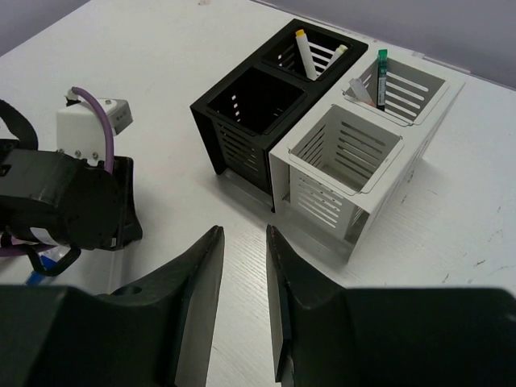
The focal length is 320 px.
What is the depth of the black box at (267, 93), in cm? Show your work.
Actual span: about 22.4 cm
Endpoints: (216, 172), (313, 25)
Span in the image = sqrt((313 - 216)^2 + (172 - 25)^2) = 176 px
Depth = focal length * actual span / span in the image = 320 * 22.4 / 176 = 40.7 cm
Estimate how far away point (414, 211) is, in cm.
38.9
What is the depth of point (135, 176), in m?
0.464
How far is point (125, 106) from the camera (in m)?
0.332
